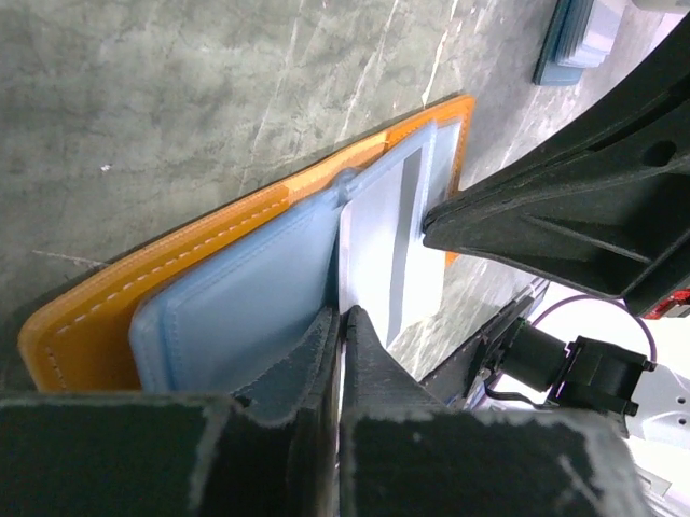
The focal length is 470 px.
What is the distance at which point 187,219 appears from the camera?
3.67 inches

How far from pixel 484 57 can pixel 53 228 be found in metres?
0.159

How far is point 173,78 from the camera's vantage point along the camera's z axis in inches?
3.07

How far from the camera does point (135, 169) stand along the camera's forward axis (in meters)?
0.080

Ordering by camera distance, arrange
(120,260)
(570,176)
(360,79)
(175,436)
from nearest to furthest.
1. (175,436)
2. (120,260)
3. (360,79)
4. (570,176)

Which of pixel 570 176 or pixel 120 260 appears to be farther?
pixel 570 176

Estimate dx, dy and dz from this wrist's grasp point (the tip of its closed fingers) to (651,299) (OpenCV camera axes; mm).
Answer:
(110, -3, 13)

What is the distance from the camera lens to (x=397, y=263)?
0.174 metres

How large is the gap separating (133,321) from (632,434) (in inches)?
18.78

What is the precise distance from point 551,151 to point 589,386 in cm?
36.8

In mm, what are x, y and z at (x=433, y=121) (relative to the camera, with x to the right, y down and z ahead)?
(30, -46, 156)

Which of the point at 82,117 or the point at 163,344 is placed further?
the point at 163,344

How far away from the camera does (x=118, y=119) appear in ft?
0.242

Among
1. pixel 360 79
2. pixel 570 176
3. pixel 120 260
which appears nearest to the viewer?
pixel 120 260

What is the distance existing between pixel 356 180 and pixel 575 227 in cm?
8.4

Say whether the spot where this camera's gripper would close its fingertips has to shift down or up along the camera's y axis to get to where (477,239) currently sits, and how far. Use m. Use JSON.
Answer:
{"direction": "up", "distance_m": 0.025}

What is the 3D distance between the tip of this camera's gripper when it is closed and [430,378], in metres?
0.207

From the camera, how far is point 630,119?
0.141 metres

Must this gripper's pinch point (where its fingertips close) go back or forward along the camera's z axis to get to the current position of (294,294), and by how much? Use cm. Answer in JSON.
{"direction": "back", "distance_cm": 2.5}

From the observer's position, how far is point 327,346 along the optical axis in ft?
0.350

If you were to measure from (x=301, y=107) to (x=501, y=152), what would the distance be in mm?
167

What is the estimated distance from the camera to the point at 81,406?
0.113 feet

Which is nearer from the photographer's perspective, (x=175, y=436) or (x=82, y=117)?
(x=175, y=436)

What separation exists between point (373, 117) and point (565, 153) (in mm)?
69

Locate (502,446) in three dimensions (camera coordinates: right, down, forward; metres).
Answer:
(0.011, 0.013, 0.031)

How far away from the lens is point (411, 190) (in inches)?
6.27

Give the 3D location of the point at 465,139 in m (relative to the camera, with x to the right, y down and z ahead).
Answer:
(0.049, -0.049, 0.188)
